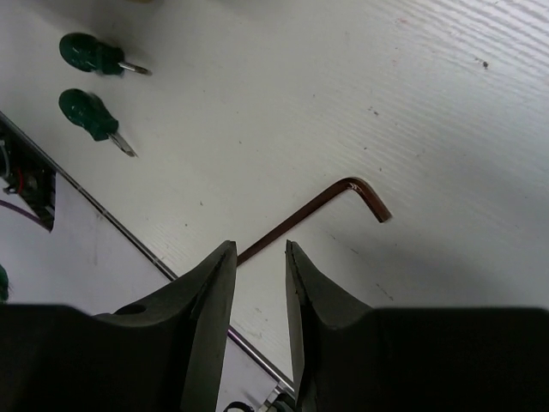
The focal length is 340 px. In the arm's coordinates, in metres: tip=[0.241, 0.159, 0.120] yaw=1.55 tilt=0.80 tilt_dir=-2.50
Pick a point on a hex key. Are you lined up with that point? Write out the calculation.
Hex key: pixel (355, 184)
Where the gripper would land, going straight down: (347, 198)
Offset right in the picture ≈ 0.006 m
Offset up in the picture ≈ 0.011 m
Picture right, in the arm's axes = (cos(yaw), sin(yaw)) = (cos(1.55), sin(1.55)) = (0.021, 1.000)
Picture up, in the arm's axes = (-sin(yaw), cos(yaw)) = (-1.000, 0.021)
Move = offset right × picture right + offset up × picture up = 0.006 × (0.021, 1.000) + 0.011 × (-1.000, 0.021) = (-0.011, 0.006) m
Goal = tip + move = (0.241, 0.159) + (-0.011, 0.006) = (0.230, 0.165) m
Distance to move = √((-0.011)² + 0.006²) = 0.013 m
Lined up (within 0.02 m)? 0.013 < 0.02, so yes
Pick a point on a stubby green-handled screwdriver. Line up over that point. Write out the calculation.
Stubby green-handled screwdriver: pixel (87, 53)
Where the gripper would land, going straight down: (347, 198)
Offset right in the picture ≈ -0.245 m
Offset up in the picture ≈ 0.109 m
Picture right, in the arm's axes = (cos(yaw), sin(yaw)) = (cos(1.55), sin(1.55)) = (0.021, 1.000)
Picture up, in the arm's axes = (-sin(yaw), cos(yaw)) = (-1.000, 0.021)
Move = offset right × picture right + offset up × picture up = -0.245 × (0.021, 1.000) + 0.109 × (-1.000, 0.021) = (-0.114, -0.243) m
Goal = tip + move = (0.241, 0.159) + (-0.114, -0.243) = (0.127, -0.084) m
Distance to move = √((-0.114)² + (-0.243)²) = 0.268 m
Lined up before moving (within 0.02 m)? 0.268 ≥ 0.02, so no
